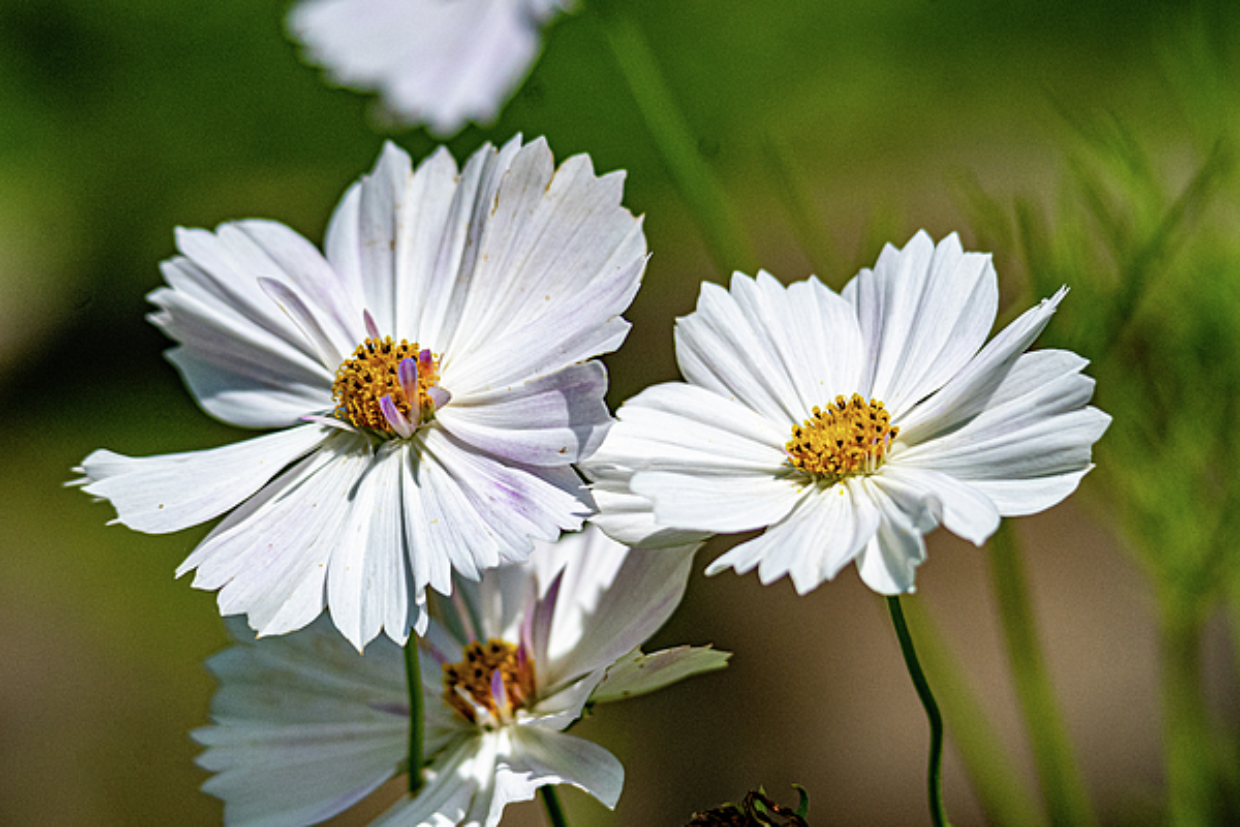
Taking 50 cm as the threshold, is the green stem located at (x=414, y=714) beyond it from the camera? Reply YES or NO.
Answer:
NO
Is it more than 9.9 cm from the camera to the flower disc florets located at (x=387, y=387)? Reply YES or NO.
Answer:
YES
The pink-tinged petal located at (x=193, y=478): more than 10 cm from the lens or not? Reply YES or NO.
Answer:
YES
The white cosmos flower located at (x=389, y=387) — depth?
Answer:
Looks like 23.9 cm.
